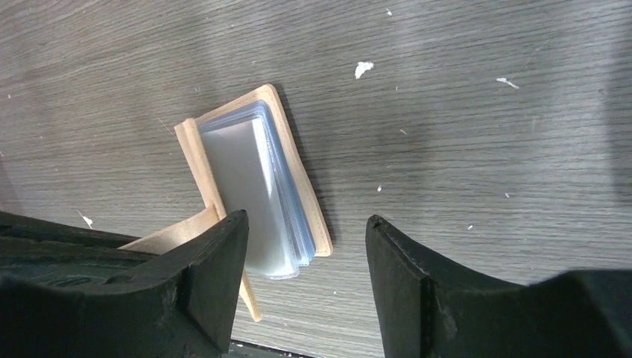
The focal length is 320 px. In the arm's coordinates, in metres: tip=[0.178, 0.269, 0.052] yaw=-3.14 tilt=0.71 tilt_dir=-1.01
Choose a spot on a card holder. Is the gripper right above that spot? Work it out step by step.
Card holder: pixel (302, 186)
Spot straight below the gripper: (336, 195)
Offset right in the image ≈ -0.014 m
Offset up in the image ≈ 0.008 m
Image right, in the arm's axes = (cos(yaw), sin(yaw)) = (cos(-3.14), sin(-3.14)) = (-1.000, -0.002)
Image up, in the arm's axes = (-sin(yaw), cos(yaw)) = (0.002, -1.000)
Move = offset right × image right + offset up × image up = -0.014 × (-1.000, -0.002) + 0.008 × (0.002, -1.000) = (0.014, -0.008) m
New position = tip + move = (0.178, 0.269) + (0.014, -0.008) = (0.192, 0.261) m
Length of the move = √(0.014² + (-0.008)²) = 0.016 m
Lined up (within 0.02 m)? 0.016 < 0.02, so yes
